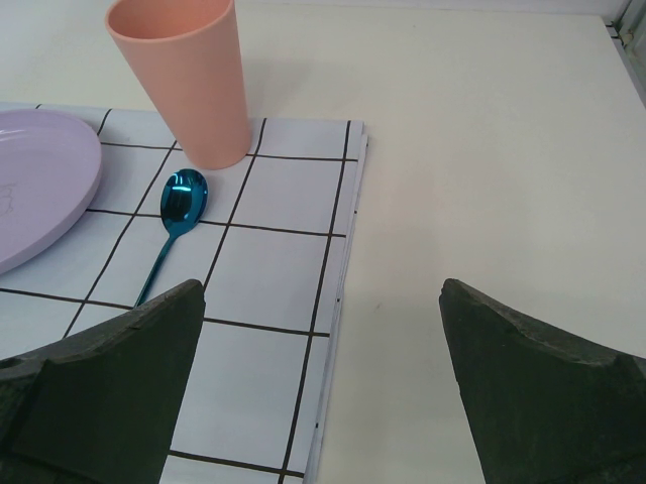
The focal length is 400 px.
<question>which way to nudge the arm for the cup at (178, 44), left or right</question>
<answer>Hmm, left.</answer>
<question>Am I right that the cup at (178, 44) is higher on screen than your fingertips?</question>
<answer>Yes.</answer>
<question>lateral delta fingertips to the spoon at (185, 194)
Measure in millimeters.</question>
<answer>Roughly 107 mm left for the spoon at (185, 194).</answer>
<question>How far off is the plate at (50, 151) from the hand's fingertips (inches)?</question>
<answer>14.1 in, roughly.</answer>
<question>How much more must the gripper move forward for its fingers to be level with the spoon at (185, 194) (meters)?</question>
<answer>About 0.141 m along the axis.</answer>
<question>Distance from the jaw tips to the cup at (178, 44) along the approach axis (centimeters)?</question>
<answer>Roughly 17.3 cm.</answer>
